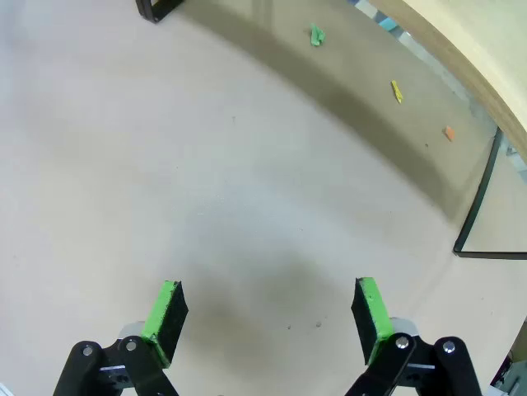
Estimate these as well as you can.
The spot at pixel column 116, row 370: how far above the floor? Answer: 6.1 inches
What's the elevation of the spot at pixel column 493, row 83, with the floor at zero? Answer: 6.4 inches
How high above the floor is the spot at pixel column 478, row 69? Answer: 6.3 inches
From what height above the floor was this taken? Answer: 9.6 inches
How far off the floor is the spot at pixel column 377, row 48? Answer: 0.0 inches
